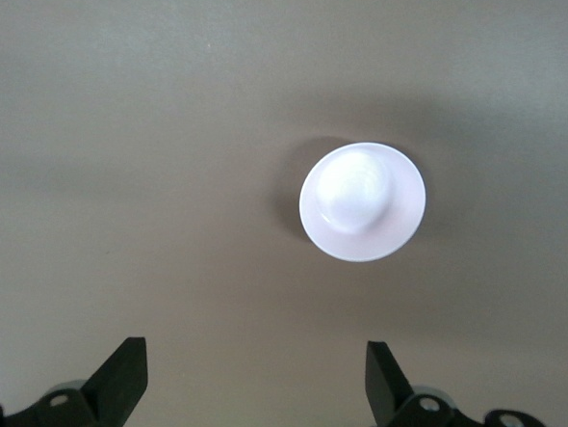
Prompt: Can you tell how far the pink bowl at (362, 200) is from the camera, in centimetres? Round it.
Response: 40

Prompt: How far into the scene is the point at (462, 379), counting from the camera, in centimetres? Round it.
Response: 48

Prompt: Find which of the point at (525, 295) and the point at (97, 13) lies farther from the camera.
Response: point at (525, 295)

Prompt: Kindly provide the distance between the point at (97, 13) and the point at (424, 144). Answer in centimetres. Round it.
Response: 34

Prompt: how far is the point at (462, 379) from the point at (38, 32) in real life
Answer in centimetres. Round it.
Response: 62

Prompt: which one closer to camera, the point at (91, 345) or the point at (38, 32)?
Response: point at (38, 32)

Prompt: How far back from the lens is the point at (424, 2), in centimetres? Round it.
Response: 34

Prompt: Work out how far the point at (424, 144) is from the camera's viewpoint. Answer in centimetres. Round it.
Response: 39

